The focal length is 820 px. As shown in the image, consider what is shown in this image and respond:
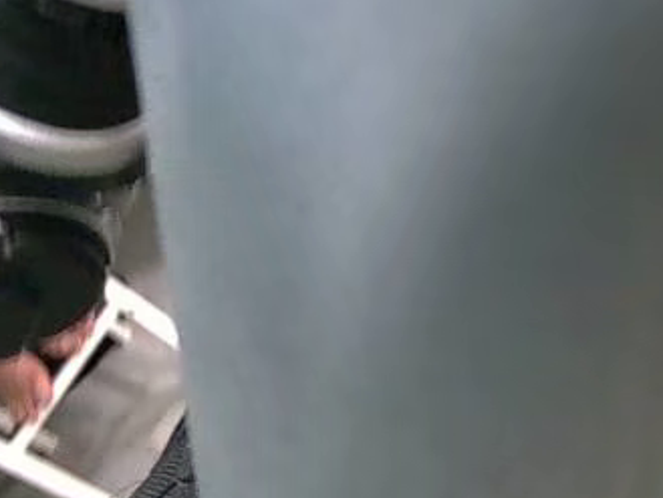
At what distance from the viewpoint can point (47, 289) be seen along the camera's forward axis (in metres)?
0.238

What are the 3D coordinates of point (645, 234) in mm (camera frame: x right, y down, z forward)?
(17, -1, 44)

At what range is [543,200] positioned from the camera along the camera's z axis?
0.044 metres

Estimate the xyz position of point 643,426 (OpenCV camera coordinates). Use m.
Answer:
(0.019, 0.011, 0.049)

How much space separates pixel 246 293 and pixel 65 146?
0.545ft

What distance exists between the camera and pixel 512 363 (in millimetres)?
48

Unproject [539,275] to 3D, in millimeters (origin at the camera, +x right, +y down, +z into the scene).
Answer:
(12, 1, 45)

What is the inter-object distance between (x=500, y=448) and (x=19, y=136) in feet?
0.578

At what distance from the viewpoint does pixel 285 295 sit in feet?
0.170

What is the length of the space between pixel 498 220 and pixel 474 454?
0.016m

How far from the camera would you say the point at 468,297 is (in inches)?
1.84

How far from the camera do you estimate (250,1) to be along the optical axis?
4.8cm

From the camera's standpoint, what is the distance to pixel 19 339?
246 mm

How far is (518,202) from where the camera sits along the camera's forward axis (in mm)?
44

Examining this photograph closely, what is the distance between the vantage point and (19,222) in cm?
22.7
